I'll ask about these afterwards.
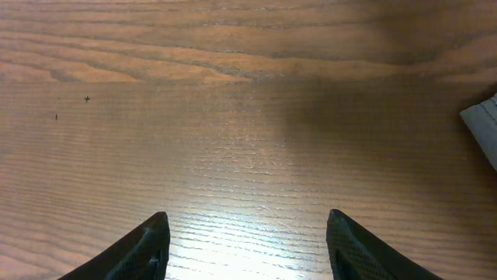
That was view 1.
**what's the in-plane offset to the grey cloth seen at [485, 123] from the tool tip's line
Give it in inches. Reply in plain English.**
6.2 inches to the right and 0.4 inches up in the end effector's frame.

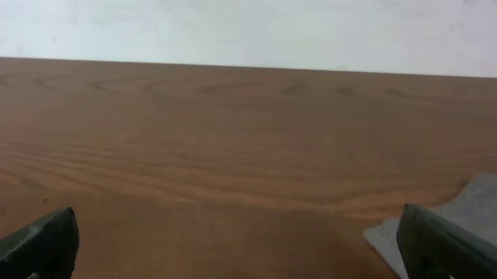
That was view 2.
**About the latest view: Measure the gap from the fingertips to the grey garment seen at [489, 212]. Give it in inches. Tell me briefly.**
Roughly 11.9 inches.

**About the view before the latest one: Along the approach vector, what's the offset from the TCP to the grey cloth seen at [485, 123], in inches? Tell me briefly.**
Approx. 3.3 inches.

